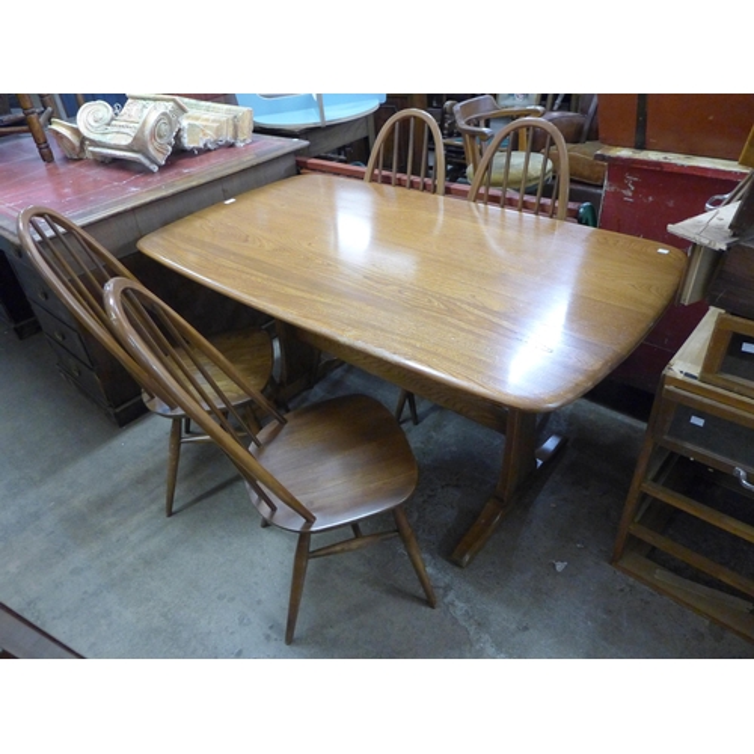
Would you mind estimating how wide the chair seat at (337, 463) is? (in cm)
35.5 centimeters

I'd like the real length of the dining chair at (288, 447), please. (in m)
0.921 meters

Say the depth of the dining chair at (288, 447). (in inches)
61.3 inches

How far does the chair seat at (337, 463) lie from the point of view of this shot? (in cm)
150.4 centimeters

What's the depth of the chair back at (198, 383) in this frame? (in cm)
139.9 centimeters

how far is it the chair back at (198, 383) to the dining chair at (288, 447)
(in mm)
264 millimeters

